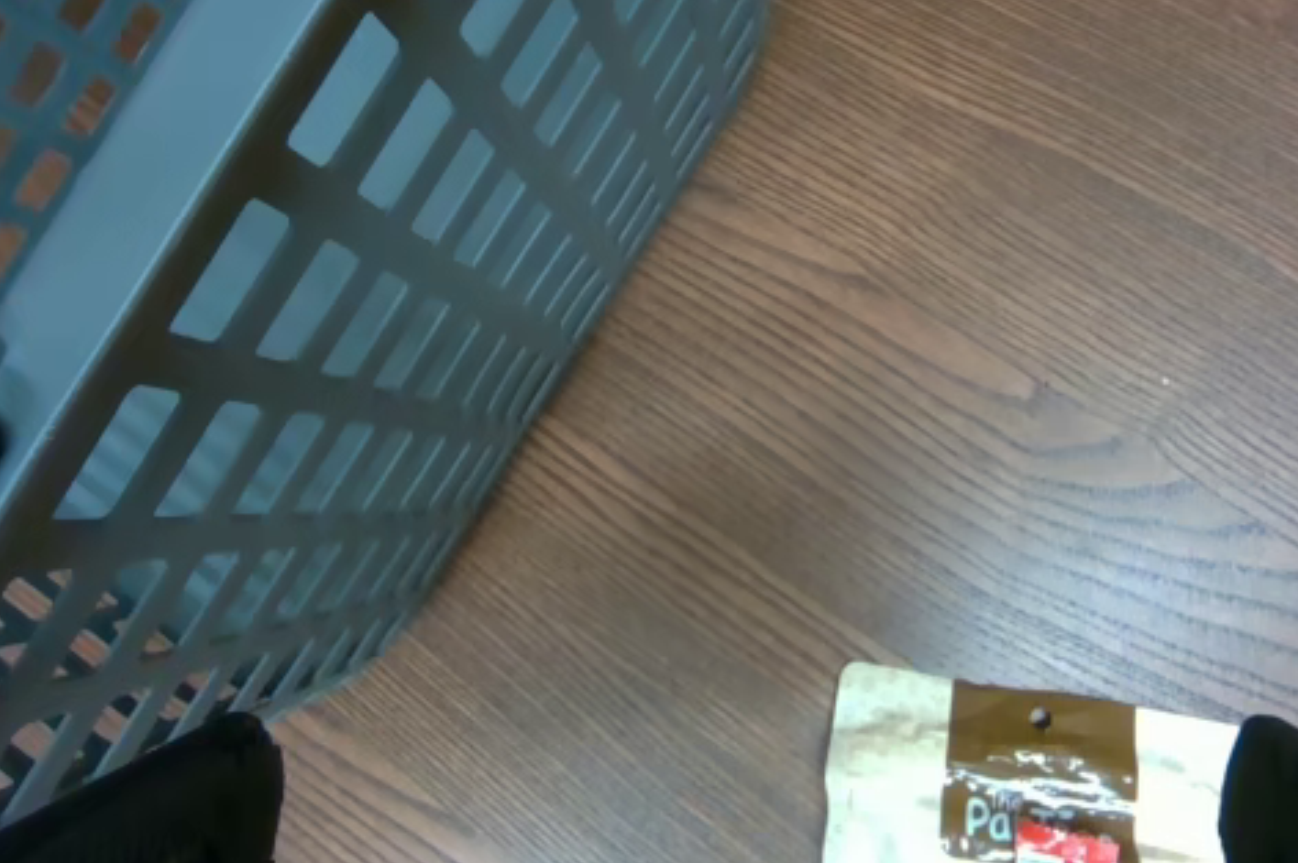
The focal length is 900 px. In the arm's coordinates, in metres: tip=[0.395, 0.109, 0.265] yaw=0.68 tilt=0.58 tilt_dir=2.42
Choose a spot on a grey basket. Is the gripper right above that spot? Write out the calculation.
Grey basket: at (207, 410)
Going straight down, the gripper lands at: (811, 608)
Gap right in the image ≈ -0.103 m
Gap up in the image ≈ 0.046 m
Image right, in the arm's axes = (cos(yaw), sin(yaw)) = (cos(0.68), sin(0.68)) = (0.778, 0.629)
Image up, in the arm's axes = (-sin(yaw), cos(yaw)) = (-0.629, 0.778)
Move = gap right * image right + gap up * image up = -0.103 * (0.778, 0.629) + 0.046 * (-0.629, 0.778) = (-0.109, -0.029) m
Target = tip + move = (0.395, 0.109) + (-0.109, -0.029) = (0.286, 0.080) m
Distance to move = sqrt((-0.109)^2 + (-0.029)^2) = 0.113 m
Lined up (within 0.02 m)? 0.113 >= 0.02, so no
